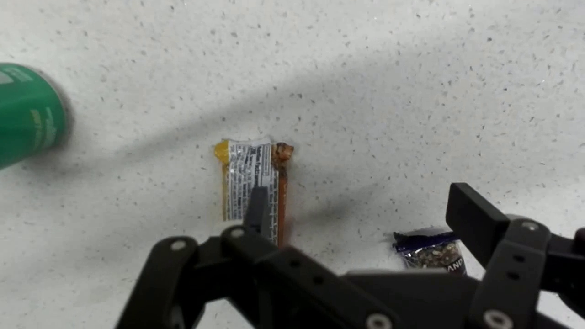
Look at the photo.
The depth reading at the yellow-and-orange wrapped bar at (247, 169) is 0.200 m.
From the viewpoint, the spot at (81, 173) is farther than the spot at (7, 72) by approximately 0.048 m.
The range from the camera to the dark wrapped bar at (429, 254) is 0.230 m.
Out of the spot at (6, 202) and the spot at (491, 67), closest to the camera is the spot at (491, 67).
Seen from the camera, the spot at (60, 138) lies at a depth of 0.212 m.
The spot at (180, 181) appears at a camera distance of 0.230 m.
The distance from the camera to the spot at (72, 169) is 0.229 m.
